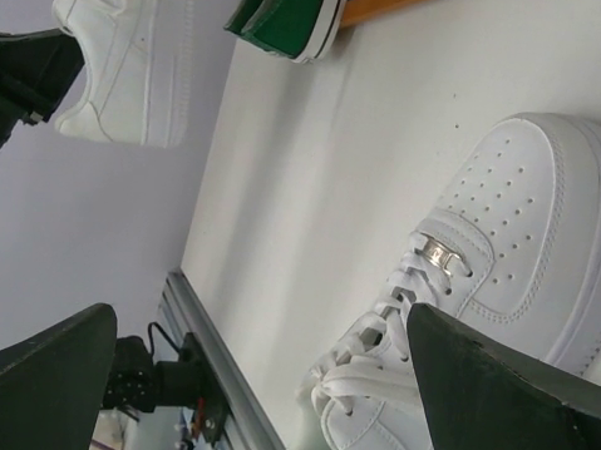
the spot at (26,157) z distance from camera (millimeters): 782
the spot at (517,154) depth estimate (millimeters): 243
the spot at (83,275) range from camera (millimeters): 879
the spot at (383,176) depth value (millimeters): 417
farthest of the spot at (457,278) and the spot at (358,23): spot at (358,23)
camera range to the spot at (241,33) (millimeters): 501
